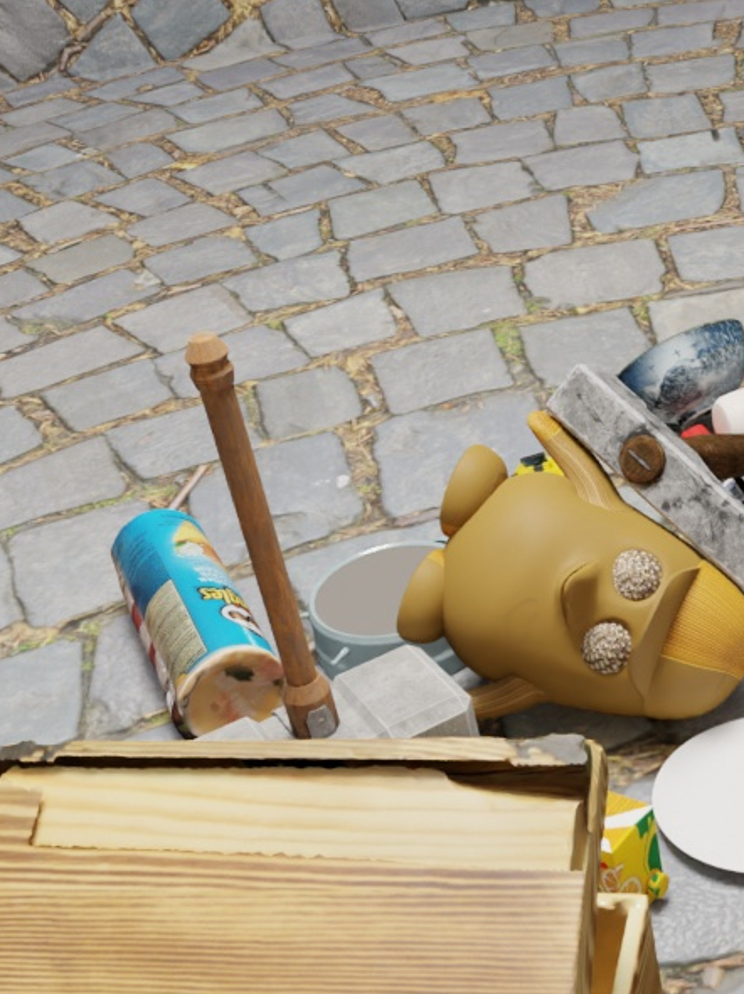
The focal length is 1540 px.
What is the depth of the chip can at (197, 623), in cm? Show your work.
Edges: (149, 509), (238, 720)
Physical size parallel to the image plane ~ 15.5 cm
Apparent size = sqrt((238 - 149)**2 + (720 - 509)**2) = 229 px
Depth = focal length * physical size / apparent size = 1540 * 15.5 / 229 = 104.2 cm
